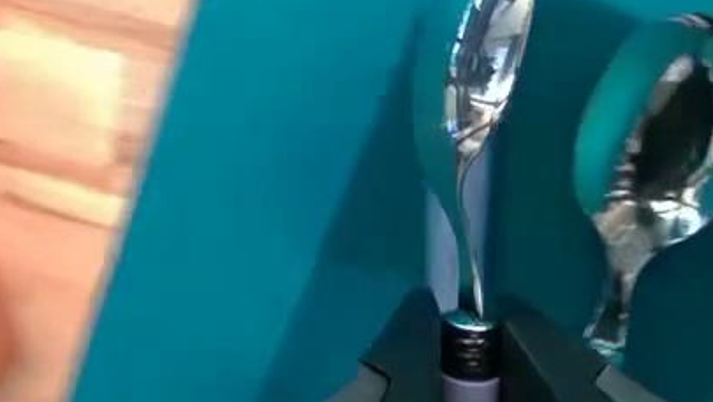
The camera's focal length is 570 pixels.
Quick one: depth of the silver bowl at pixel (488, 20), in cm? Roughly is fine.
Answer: Looks like 9 centimeters.
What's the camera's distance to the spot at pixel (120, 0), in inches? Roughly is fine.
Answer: It's 7 inches away.
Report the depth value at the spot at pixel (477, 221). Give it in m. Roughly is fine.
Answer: That's 0.10 meters.
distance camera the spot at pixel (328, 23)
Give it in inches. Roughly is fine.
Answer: Its depth is about 6 inches.
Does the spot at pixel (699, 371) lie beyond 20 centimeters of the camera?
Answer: No
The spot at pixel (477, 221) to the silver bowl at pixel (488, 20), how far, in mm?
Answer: 32 millimeters or so.
